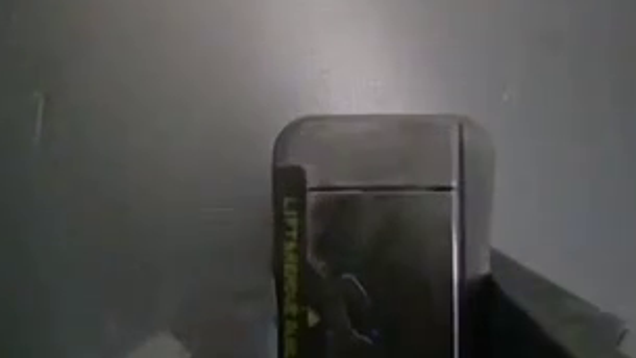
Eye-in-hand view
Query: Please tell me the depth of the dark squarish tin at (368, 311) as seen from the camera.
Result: ~8.8 cm.
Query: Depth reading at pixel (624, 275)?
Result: ~17.1 cm.
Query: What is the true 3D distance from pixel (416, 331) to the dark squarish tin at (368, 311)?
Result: ~0.7 cm.
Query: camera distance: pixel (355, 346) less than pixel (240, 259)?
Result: Yes.
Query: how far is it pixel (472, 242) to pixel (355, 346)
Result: ~2.0 cm.
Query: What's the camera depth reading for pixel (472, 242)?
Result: ~8.9 cm.
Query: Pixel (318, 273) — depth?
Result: ~8.9 cm.
